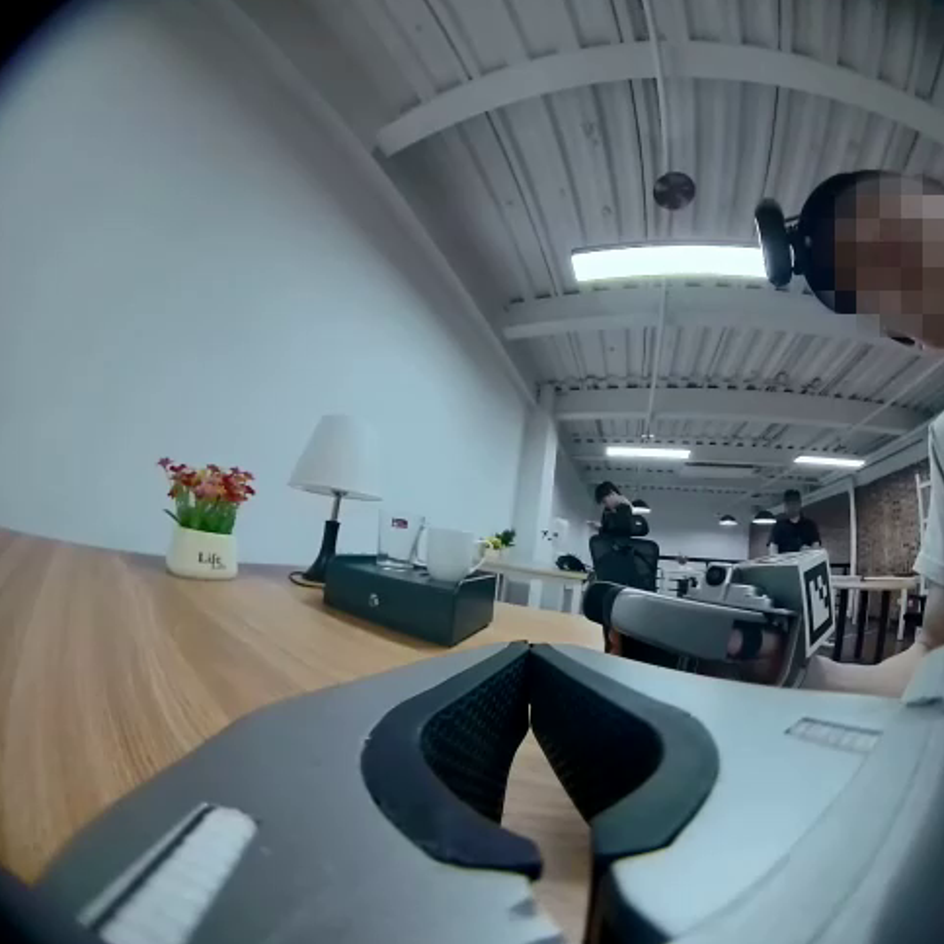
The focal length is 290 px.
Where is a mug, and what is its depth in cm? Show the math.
Pixel: (451, 552)
Edge pixels: (426, 554), (478, 554)
Size in pixels = 478 - 426 = 52 px
Physical size ~ 8.2 cm
Distance from the camera = focal length * physical size / size in pixels = 290 * 8.2 / 52 = 45.7 cm
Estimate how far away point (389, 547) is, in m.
0.462
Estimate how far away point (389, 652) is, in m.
0.294
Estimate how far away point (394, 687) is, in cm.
7.0
